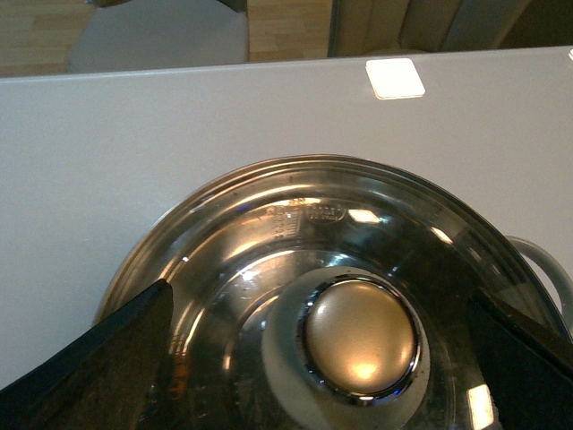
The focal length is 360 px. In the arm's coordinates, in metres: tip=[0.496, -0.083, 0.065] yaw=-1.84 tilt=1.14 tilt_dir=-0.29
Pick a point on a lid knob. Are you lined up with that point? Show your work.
Lid knob: at (360, 336)
Where the gripper would land if lowered vertically: (305, 331)
Error right in the image ≈ 0.019 m
Error up in the image ≈ -0.001 m
Image right, in the arm's axes = (cos(yaw), sin(yaw)) = (cos(-1.84), sin(-1.84)) = (-0.266, -0.964)
Image up, in the arm's axes = (-sin(yaw), cos(yaw)) = (0.964, -0.266)
Move = error right * image right + error up * image up = 0.019 * (-0.266, -0.964) + (-0.001) * (0.964, -0.266) = (-0.006, -0.018) m
Target = tip + move = (0.496, -0.083) + (-0.006, -0.018) = (0.490, -0.101) m
Length of the move = sqrt((-0.006)^2 + (-0.018)^2) = 0.019 m
Lined up (within 0.02 m)? 0.019 < 0.02, so yes
